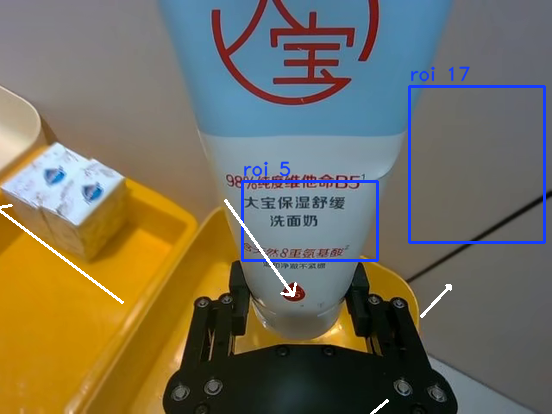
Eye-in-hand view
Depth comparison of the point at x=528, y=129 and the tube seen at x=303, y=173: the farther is the point at x=528, y=129.
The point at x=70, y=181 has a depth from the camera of 288 millimetres.
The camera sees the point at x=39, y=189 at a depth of 279 millimetres.
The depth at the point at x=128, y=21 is 222 millimetres.
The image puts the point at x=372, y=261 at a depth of 305 millimetres.
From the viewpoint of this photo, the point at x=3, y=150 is 397 millimetres away.
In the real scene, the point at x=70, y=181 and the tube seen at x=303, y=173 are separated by 271 millimetres, point to point.
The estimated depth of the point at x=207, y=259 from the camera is 360 millimetres.
